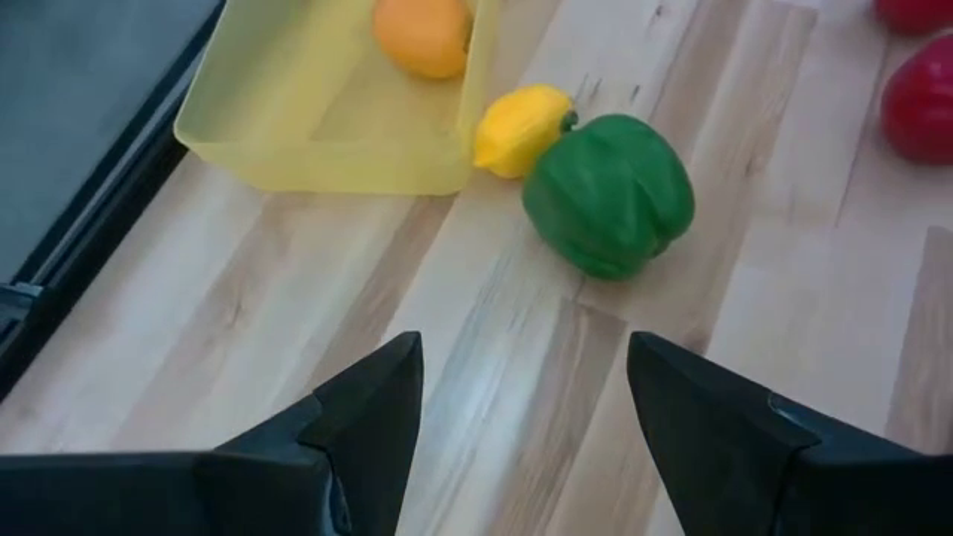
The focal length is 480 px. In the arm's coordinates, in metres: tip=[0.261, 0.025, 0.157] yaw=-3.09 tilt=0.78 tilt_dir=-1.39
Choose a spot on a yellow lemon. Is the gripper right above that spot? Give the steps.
Yellow lemon: at (521, 125)
Going straight down, the gripper lands at: (542, 433)
Offset right in the picture ≈ -0.001 m
Offset up in the picture ≈ 0.169 m
Picture right, in the arm's axes = (cos(yaw), sin(yaw)) = (cos(-3.09), sin(-3.09)) = (-0.999, -0.052)
Picture up, in the arm's axes = (-sin(yaw), cos(yaw)) = (0.052, -0.999)
Move = offset right × picture right + offset up × picture up = -0.001 × (-0.999, -0.052) + 0.169 × (0.052, -0.999) = (0.010, -0.169) m
Target = tip + move = (0.261, 0.025) + (0.010, -0.169) = (0.271, -0.144) m
Length of the move = √(0.010² + (-0.169)²) = 0.169 m
Lined up (within 0.02 m)? 0.169 ≥ 0.02, so no
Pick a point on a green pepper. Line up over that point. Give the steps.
Green pepper: at (606, 191)
Going straight down, the gripper lands at: (542, 433)
Offset right in the picture ≈ 0.038 m
Offset up in the picture ≈ 0.104 m
Picture right, in the arm's axes = (cos(yaw), sin(yaw)) = (cos(-3.09), sin(-3.09)) = (-0.999, -0.052)
Picture up, in the arm's axes = (-sin(yaw), cos(yaw)) = (0.052, -0.999)
Move = offset right × picture right + offset up × picture up = 0.038 × (-0.999, -0.052) + 0.104 × (0.052, -0.999) = (-0.033, -0.106) m
Target = tip + move = (0.261, 0.025) + (-0.033, -0.106) = (0.228, -0.081) m
Length of the move = √((-0.033)² + (-0.106)²) = 0.111 m
Lined up already (within 0.02 m)? 0.111 ≥ 0.02, so no
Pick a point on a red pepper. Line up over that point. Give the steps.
Red pepper: at (918, 94)
Going straight down, the gripper lands at: (542, 433)
Offset right in the picture ≈ 0.205 m
Offset up in the picture ≈ 0.159 m
Picture right, in the arm's axes = (cos(yaw), sin(yaw)) = (cos(-3.09), sin(-3.09)) = (-0.999, -0.052)
Picture up, in the arm's axes = (-sin(yaw), cos(yaw)) = (0.052, -0.999)
Move = offset right × picture right + offset up × picture up = 0.205 × (-0.999, -0.052) + 0.159 × (0.052, -0.999) = (-0.197, -0.170) m
Target = tip + move = (0.261, 0.025) + (-0.197, -0.170) = (0.064, -0.145) m
Length of the move = √((-0.197)² + (-0.170)²) = 0.260 m
Lined up already (within 0.02 m)? 0.260 ≥ 0.02, so no
